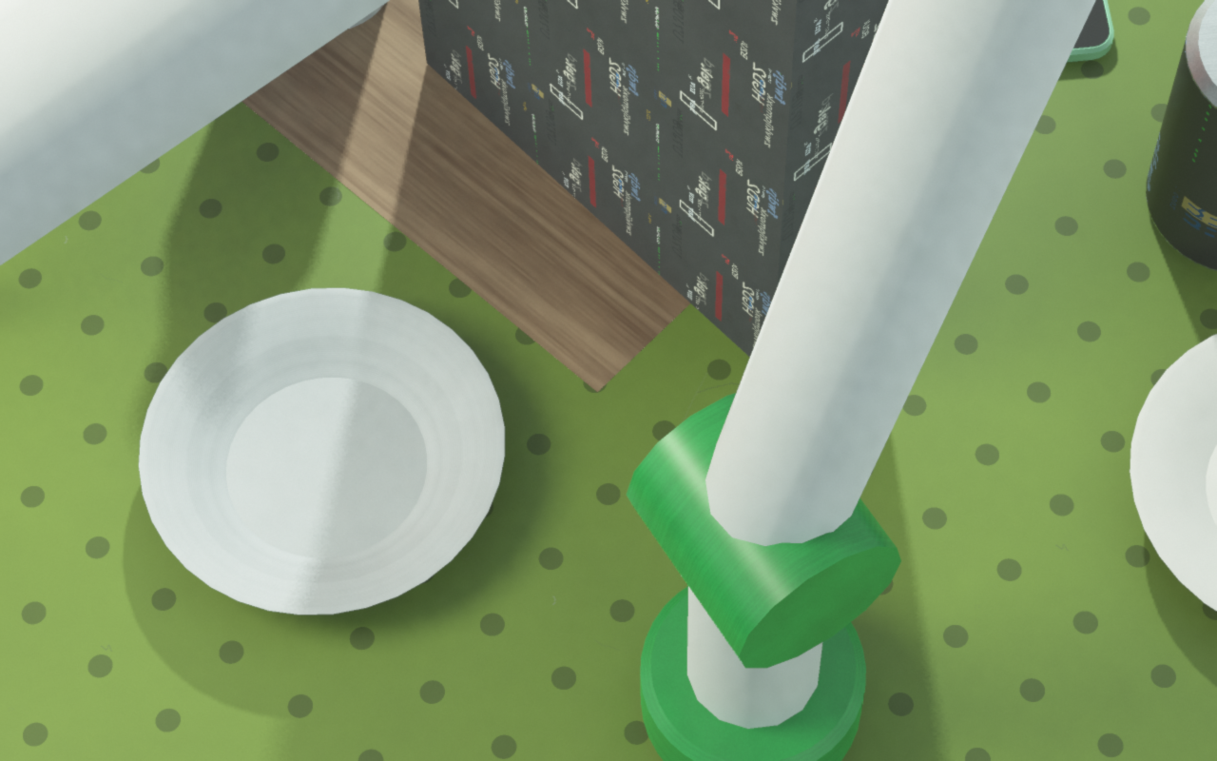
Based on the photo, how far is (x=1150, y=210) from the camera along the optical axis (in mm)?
1148

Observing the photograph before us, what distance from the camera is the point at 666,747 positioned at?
102.5 cm

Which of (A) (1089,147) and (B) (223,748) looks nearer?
(B) (223,748)

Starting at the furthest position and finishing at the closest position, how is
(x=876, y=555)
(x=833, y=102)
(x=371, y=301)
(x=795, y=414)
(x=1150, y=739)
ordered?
(x=371, y=301) > (x=1150, y=739) > (x=833, y=102) > (x=876, y=555) > (x=795, y=414)

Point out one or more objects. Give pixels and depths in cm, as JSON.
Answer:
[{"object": "plate", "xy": [321, 451], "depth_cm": 110.6}]

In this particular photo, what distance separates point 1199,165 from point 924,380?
0.135 metres

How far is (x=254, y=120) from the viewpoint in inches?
46.64

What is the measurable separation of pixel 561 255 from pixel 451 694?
0.196 m

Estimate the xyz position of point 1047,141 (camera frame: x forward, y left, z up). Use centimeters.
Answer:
(117.2, -18.2, 9.9)

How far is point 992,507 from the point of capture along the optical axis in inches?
43.04

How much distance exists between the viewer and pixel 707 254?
1.091 metres

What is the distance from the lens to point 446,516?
1081 mm

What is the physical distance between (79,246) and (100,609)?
0.163 meters

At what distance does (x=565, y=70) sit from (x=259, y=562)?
0.222 metres

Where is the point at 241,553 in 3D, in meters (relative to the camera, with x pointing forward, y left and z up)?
(1.079, 0.140, -0.066)

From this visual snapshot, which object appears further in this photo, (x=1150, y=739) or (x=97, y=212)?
(x=97, y=212)

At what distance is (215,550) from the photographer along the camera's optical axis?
107.5 centimetres

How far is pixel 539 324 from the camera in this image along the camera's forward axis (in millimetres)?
1135
